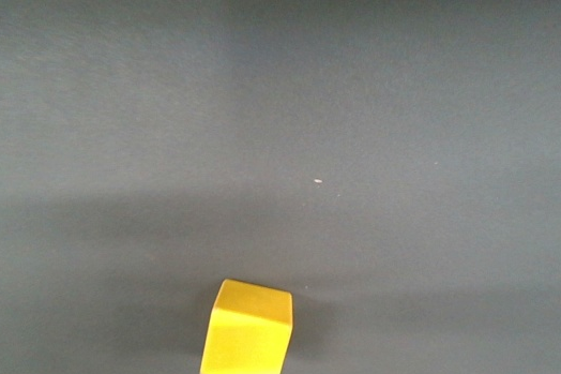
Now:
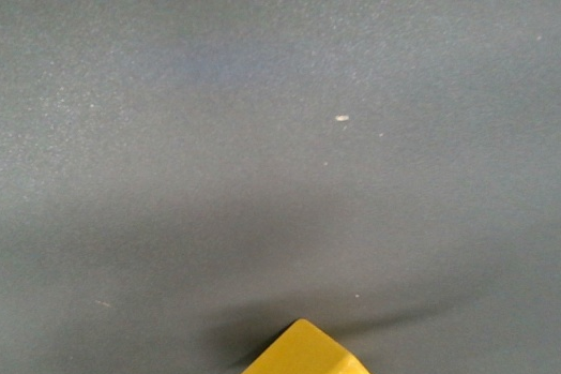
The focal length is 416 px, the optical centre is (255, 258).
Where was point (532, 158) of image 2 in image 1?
[423, 230]
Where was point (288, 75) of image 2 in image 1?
[291, 153]
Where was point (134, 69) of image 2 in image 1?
[206, 129]
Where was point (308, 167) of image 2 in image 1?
[292, 206]
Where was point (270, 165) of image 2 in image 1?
[270, 200]
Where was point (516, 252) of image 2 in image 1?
[405, 284]
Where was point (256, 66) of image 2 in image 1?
[274, 144]
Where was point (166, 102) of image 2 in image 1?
[219, 151]
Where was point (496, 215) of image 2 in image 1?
[396, 259]
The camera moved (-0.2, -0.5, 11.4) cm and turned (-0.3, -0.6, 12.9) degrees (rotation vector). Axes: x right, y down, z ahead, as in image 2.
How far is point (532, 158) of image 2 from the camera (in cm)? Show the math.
Same point in image 1: (423, 230)
Lens distortion: small
With the camera's turn undone = (423, 230) rotated by (0.3, 0.6, -12.9) degrees = (417, 190)
Parallax in x = 417 - 532 = -115 px
Pixels from centre = 417 - 255 = 162 px
Depth = (focal length * move right - pixels from centre * move ahead) / parallax = (416 * (-0.2) - 162 * 11.4) / (-115) = (-83.2 - 1846.8) / (-115) = -1930 / (-115) = 16.8 cm
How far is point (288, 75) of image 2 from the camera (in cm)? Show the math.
Same point in image 1: (291, 153)
Lens distortion: small
With the camera's turn undone = (291, 153) rotated by (0.3, 0.6, -12.9) degrees = (271, 145)
Parallax in y = 145 - 75 = 70 px
Pixels from centre = 145 - 258 = -113 px
Depth = (focal length * move down - pixels from centre * move ahead) / parallax = (416 * (-0.5) - (-113) * 11.4) / 70 = (-208 - (-1288.2)) / 70 = 1080.2 / 70 = 15.4 cm
